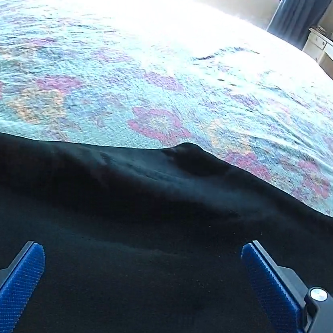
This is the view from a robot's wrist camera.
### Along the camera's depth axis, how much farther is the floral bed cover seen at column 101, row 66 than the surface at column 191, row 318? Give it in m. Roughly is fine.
0.22 m

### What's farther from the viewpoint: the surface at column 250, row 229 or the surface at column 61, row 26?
The surface at column 61, row 26

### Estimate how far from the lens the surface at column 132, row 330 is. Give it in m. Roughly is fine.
0.13 m

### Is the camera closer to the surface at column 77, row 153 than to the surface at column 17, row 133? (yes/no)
Yes

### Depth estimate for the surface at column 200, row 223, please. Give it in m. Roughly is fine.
0.20 m

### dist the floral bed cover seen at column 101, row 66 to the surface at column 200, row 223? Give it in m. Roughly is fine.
0.30 m

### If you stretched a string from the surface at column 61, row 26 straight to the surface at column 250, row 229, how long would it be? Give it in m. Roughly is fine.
0.55 m

